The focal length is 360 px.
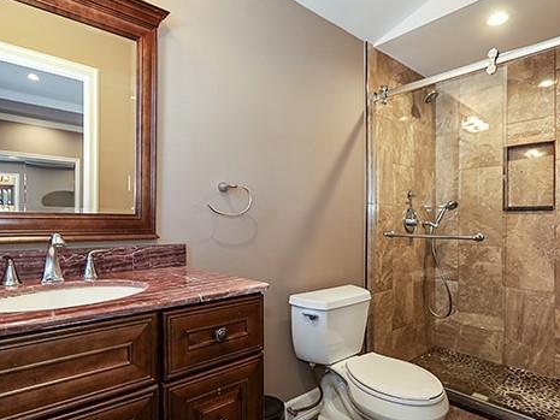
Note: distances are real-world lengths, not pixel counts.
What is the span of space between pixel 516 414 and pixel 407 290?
101 cm

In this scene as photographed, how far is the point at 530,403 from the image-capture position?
6.60 ft

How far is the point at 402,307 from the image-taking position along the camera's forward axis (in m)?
2.68

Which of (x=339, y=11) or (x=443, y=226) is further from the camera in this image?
(x=443, y=226)

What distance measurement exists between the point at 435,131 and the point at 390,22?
99 centimetres

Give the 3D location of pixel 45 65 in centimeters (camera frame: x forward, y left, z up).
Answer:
(133, 84, 52)

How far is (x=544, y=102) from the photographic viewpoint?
251 cm

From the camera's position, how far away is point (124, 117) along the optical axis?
147 centimetres

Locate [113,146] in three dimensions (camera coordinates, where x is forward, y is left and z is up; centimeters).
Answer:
(145, 66, 25)

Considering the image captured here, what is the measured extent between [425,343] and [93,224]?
253 cm

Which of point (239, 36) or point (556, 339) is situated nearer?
point (239, 36)

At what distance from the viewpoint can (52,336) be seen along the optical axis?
775 mm

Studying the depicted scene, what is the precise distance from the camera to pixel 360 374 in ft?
5.47

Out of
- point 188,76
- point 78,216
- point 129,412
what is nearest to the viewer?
point 129,412

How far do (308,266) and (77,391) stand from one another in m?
1.45

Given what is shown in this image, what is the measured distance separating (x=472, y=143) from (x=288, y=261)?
1813mm

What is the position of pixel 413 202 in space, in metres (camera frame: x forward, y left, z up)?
(2.79, -1.02, 0.05)

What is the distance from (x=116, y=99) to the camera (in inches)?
57.6

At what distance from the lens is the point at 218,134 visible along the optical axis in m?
1.72

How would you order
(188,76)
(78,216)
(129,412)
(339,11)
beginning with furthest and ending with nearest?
(339,11), (188,76), (78,216), (129,412)

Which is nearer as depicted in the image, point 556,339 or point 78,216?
point 78,216

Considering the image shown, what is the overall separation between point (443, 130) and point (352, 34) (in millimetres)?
1114

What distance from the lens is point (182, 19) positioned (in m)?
1.62
